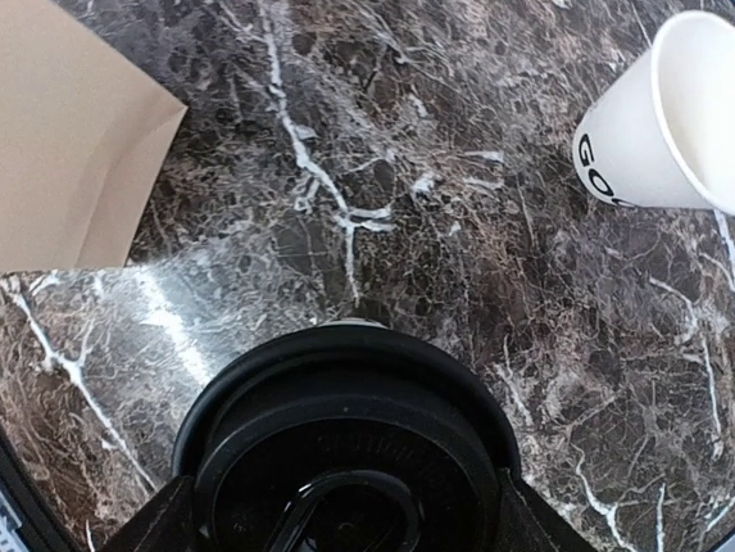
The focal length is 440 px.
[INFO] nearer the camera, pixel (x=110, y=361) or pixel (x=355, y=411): pixel (x=355, y=411)
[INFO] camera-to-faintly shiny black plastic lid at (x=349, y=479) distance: 0.084 metres
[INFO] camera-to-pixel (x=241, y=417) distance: 0.086 metres
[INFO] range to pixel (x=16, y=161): 0.129 metres
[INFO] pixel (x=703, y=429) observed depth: 0.248 metres
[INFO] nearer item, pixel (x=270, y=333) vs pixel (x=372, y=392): pixel (x=372, y=392)
